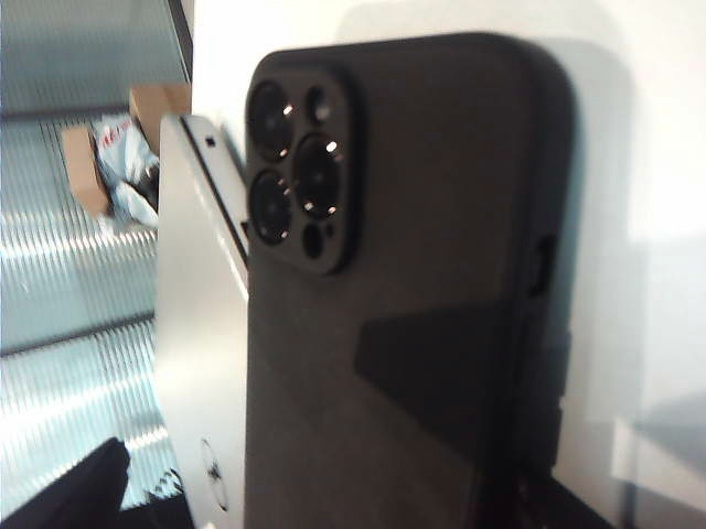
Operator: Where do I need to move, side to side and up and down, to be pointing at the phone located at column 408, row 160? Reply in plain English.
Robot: Move 2 cm right and 5 cm up.
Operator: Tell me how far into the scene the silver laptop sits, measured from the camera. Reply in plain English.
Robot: It's 19 cm away.
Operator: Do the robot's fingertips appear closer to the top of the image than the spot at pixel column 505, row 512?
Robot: Yes.
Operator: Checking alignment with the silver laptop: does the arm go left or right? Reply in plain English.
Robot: Left, judging by the image.
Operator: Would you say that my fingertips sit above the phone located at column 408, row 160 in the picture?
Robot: No.
